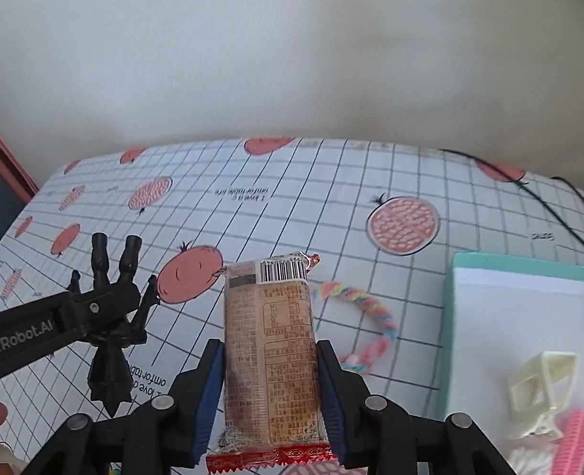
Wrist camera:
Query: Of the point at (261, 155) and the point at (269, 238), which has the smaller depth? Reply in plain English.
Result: It looks like the point at (269, 238) is nearer.
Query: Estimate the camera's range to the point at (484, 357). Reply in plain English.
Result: That's 15.5 centimetres.
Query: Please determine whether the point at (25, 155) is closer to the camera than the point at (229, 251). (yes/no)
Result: no
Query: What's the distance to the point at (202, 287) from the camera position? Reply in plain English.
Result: I'd estimate 24.8 centimetres.
